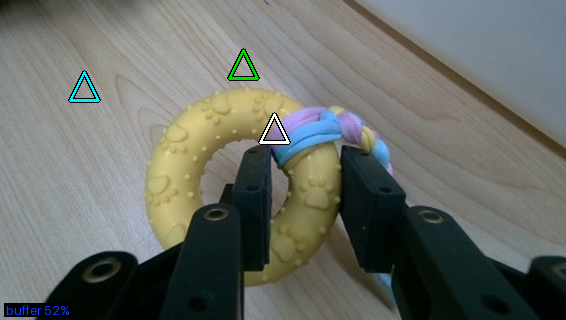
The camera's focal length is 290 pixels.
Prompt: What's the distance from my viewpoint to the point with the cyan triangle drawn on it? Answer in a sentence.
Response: The estimated depth of the point with the cyan triangle drawn on it from the camera is 17.7 centimeters.

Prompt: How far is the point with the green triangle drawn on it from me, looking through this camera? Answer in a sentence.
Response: Measured from the camera, the point with the green triangle drawn on it is 17.7 centimeters away.

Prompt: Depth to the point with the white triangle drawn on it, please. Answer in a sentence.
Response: Along the camera's viewing axis, the point with the white triangle drawn on it is 10.4 centimeters out.

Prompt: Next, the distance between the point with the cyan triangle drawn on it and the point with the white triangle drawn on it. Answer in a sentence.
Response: The Euclidean distance from the point with the cyan triangle drawn on it to the point with the white triangle drawn on it measures 14.3 centimeters.

